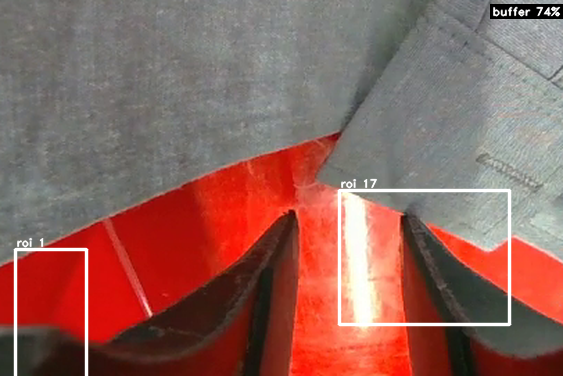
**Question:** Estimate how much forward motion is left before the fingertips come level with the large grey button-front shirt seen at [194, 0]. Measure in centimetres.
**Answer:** ~1.2 centimetres

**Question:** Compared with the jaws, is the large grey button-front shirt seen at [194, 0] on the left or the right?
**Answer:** left

